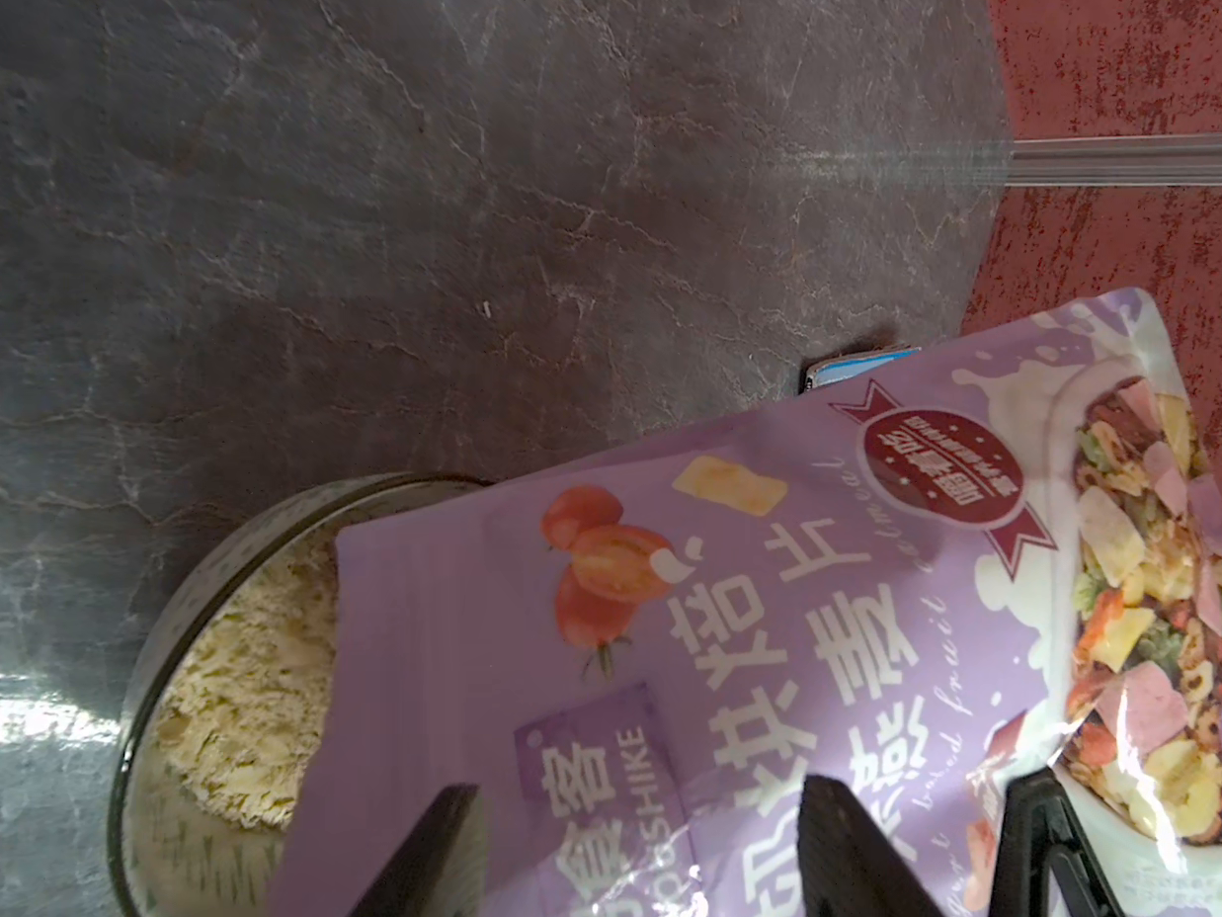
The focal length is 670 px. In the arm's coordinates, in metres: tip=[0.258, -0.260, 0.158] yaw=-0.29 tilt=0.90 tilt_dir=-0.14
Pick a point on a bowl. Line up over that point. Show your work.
Bowl: pixel (192, 868)
Going straight down, the gripper lands at: (297, 566)
Gap right in the image: about -0.035 m
Gap up in the image: about -0.055 m
Image right, in the arm's axes = (cos(yaw), sin(yaw)) = (cos(-0.29), sin(-0.29)) = (0.958, -0.286)
Image up, in the arm's axes = (-sin(yaw), cos(yaw)) = (0.286, 0.958)
Move = gap right * image right + gap up * image up = -0.035 * (0.958, -0.286) + (-0.055) * (0.286, 0.958) = (-0.049, -0.043) m
Goal = tip + move = (0.258, -0.260) + (-0.049, -0.043) = (0.209, -0.303) m
Length of the move = sqrt((-0.049)^2 + (-0.043)^2) = 0.065 m
Already lined up (within 0.02 m)? 0.065 >= 0.02, so no
